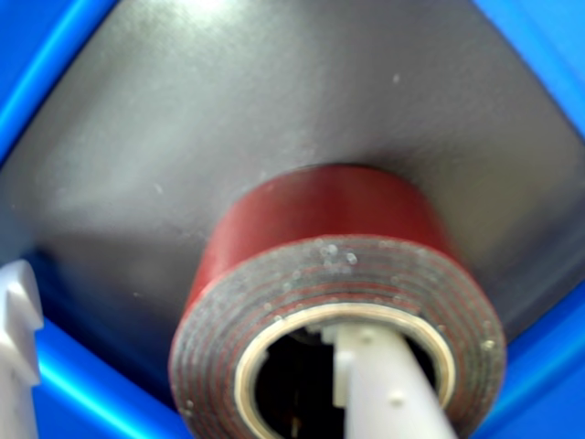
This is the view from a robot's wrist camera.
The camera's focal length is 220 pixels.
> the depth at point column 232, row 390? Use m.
The camera is 0.079 meters from point column 232, row 390.
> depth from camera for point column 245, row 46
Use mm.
Depth: 96 millimeters.
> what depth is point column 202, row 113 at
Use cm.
Estimated at 10.3 centimeters.
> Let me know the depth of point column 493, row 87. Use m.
Roughly 0.096 meters.
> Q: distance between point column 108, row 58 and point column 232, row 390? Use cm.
About 14.6 centimeters apart.
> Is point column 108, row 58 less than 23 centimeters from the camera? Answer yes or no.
yes
